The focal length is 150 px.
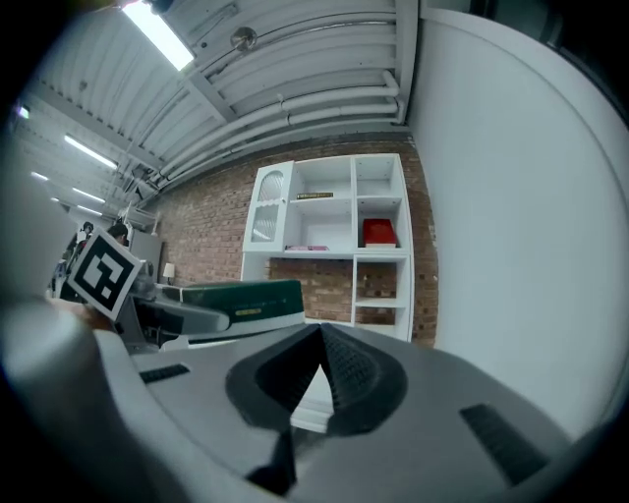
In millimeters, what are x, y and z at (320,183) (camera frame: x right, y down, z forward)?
(26, -551, 1148)

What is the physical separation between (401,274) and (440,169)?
803mm

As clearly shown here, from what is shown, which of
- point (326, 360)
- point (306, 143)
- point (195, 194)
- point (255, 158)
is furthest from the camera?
point (195, 194)

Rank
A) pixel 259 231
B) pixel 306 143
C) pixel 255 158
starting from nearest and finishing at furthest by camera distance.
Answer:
pixel 259 231 → pixel 306 143 → pixel 255 158

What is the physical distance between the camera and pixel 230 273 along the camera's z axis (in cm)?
130.6

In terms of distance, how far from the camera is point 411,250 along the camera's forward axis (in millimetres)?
681

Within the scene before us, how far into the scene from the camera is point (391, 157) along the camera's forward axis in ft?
2.65

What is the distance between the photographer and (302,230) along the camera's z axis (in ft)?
3.68

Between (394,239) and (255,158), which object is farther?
(255,158)

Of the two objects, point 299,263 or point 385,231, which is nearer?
point 385,231

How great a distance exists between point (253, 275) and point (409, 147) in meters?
1.76

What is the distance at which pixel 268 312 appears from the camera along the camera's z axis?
17.7 cm

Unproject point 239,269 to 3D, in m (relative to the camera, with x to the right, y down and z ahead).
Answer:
(-0.731, 0.178, 1.284)

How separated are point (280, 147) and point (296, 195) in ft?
3.12

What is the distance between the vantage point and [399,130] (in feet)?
3.80

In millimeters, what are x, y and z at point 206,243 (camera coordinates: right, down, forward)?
(-1278, -87, 1480)

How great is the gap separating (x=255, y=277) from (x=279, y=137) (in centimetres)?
144.9

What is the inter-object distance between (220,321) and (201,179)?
2632 millimetres

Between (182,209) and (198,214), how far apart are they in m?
0.58

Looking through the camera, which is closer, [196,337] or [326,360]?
[326,360]

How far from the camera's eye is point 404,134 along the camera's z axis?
1.14 meters

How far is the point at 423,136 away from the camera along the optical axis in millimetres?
918

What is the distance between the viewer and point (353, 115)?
111.0cm
